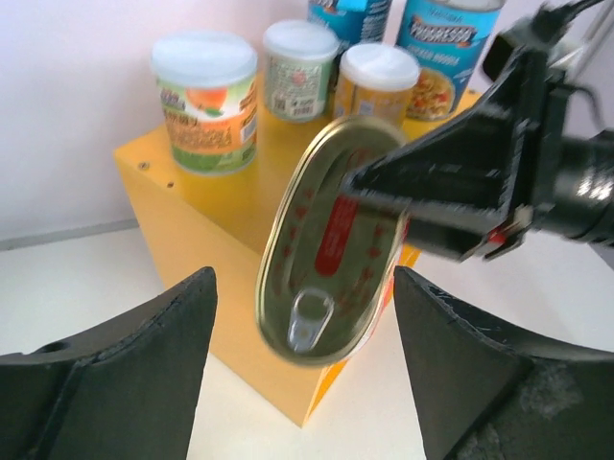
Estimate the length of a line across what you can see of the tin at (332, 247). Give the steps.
Physical size ≈ 14.8 cm
Edges: (297, 364), (373, 117)
Size in pixels = √((373 − 297)² + (364 − 117)²) = 258 px
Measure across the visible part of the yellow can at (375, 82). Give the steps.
Physical size ≈ 6.0 cm
Edges: (340, 77), (412, 88)
Size in pixels = √((412 − 340)² + (88 − 77)²) = 73 px
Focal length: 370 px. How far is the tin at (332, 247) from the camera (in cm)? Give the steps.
Depth = focal length × physical size / size in pixels = 370 × 14.8 / 258 = 21.2 cm
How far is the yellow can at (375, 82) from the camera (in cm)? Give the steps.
Depth = focal length × physical size / size in pixels = 370 × 6.0 / 73 = 30.4 cm
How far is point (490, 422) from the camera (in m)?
0.073
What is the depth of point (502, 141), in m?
0.194
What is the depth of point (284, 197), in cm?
22.1
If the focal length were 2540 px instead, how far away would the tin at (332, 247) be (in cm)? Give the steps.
Depth = focal length × physical size / size in pixels = 2540 × 14.8 / 258 = 145.7 cm
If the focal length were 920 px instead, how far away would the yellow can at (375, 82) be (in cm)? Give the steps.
Depth = focal length × physical size / size in pixels = 920 × 6.0 / 73 = 75.6 cm
